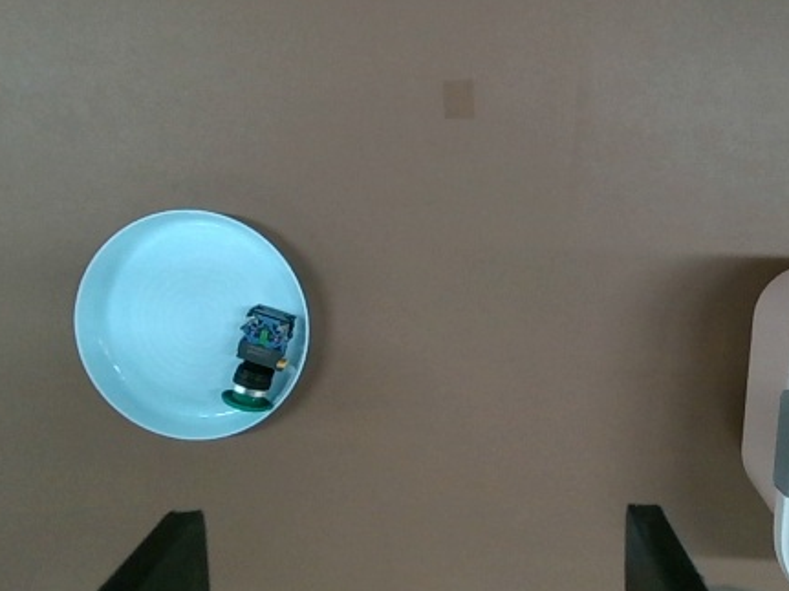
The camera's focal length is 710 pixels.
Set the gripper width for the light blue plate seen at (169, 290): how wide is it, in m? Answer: I'd say 0.183 m.
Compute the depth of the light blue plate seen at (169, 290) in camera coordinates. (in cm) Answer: Estimated at 57.1 cm.
